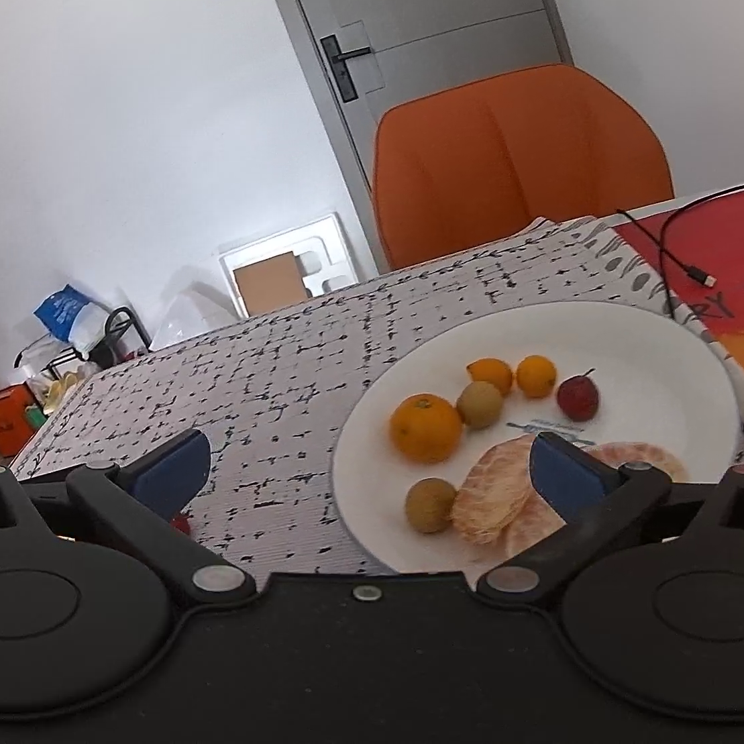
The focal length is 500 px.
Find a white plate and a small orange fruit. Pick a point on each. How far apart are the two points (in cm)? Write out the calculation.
White plate: pixel (667, 394), depth ≈ 23.2 cm
Small orange fruit: pixel (537, 376), depth ≈ 27.9 cm
Gap in the image plane ≈ 6.2 cm
Depth gap = 27.9 − 23.2 = 4.7 cm
Total distance = √(gap in the image plane² + depth gap²) = √(6.2² + 4.7²) = 7.8 cm
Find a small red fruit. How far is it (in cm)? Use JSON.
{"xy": [578, 394], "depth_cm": 25.4}
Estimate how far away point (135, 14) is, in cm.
140.9
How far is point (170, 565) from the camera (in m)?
0.057
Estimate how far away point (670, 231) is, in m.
0.423
